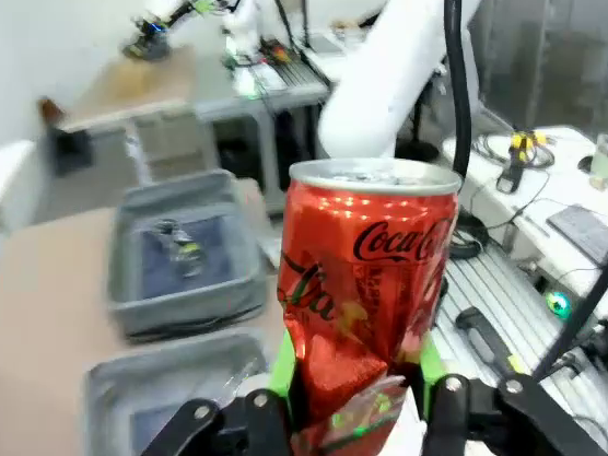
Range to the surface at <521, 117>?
246.7 cm from the camera.
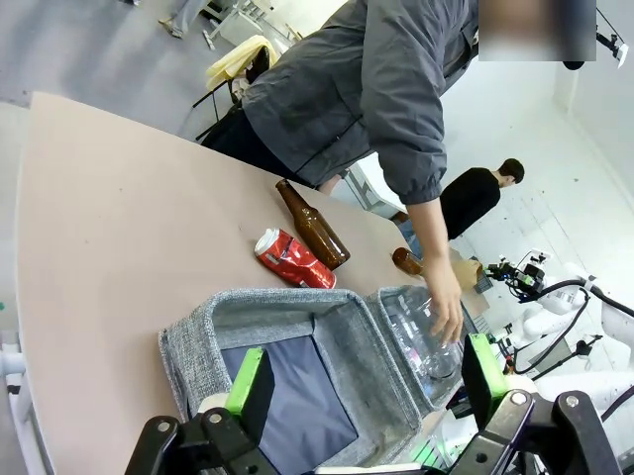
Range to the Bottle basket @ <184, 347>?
27.6 cm from the camera.
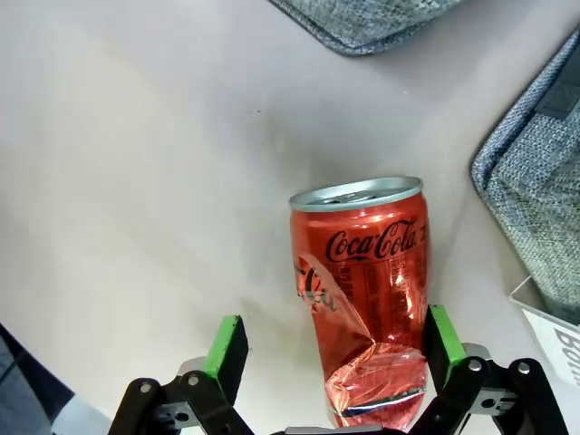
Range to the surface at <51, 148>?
13.8 cm from the camera.
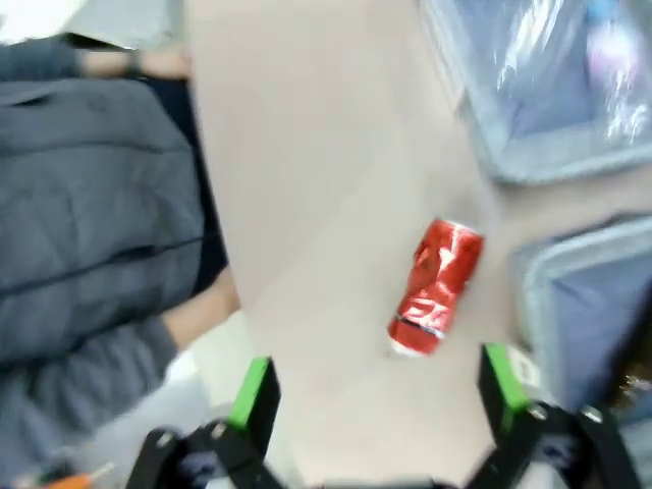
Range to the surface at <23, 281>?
26.2 cm from the camera.
